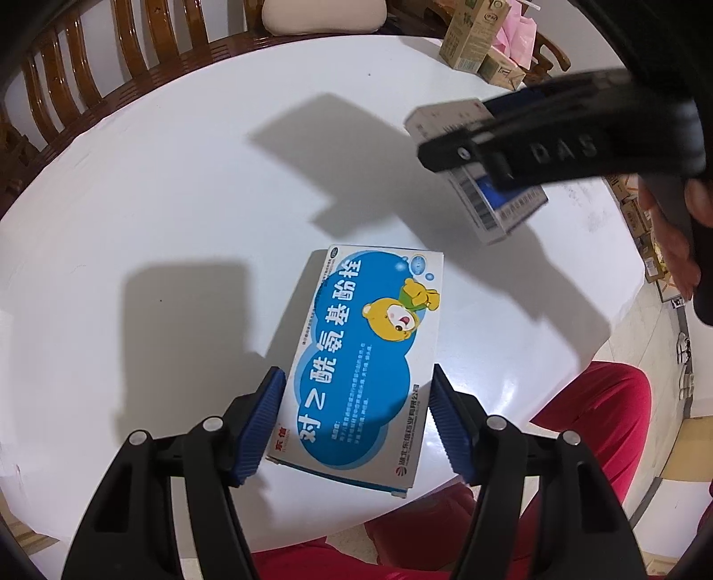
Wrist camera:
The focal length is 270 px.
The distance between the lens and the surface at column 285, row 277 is 16.0 cm.
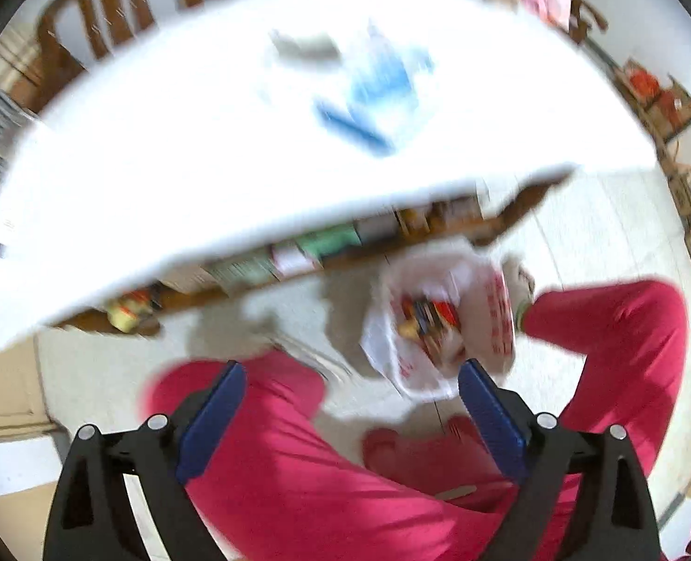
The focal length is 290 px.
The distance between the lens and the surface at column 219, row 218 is 17.1 cm.
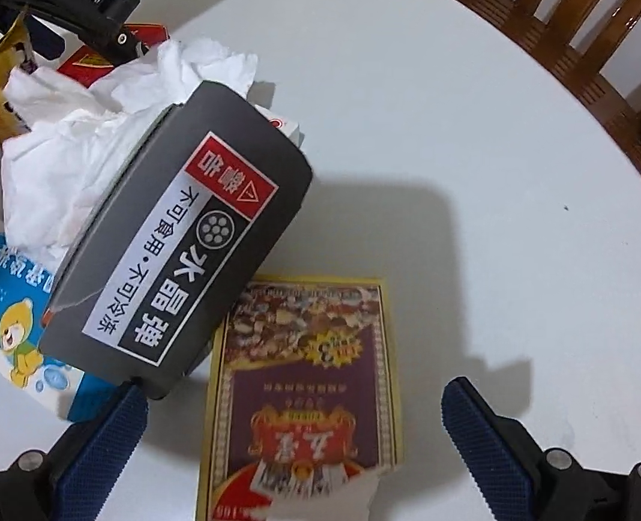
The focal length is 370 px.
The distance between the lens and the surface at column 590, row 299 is 16.3 cm.
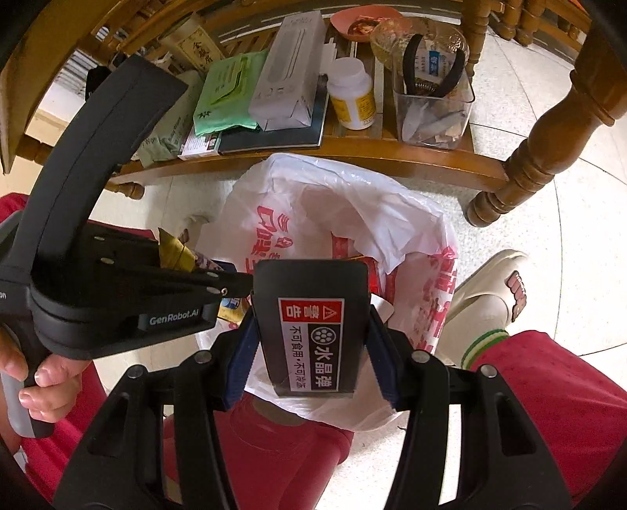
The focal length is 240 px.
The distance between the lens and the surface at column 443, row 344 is 30.5 cm.
